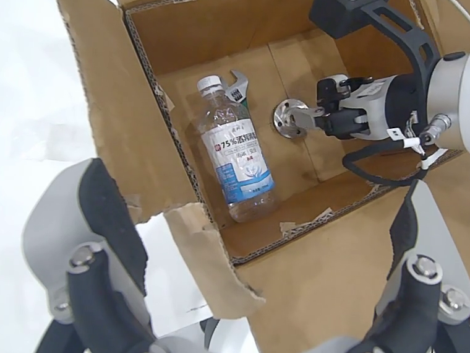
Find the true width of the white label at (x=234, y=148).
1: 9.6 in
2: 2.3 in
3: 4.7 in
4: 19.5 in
2
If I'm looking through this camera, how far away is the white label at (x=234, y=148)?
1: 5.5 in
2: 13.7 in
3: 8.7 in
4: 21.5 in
2
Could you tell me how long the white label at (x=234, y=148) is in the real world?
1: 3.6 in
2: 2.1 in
1
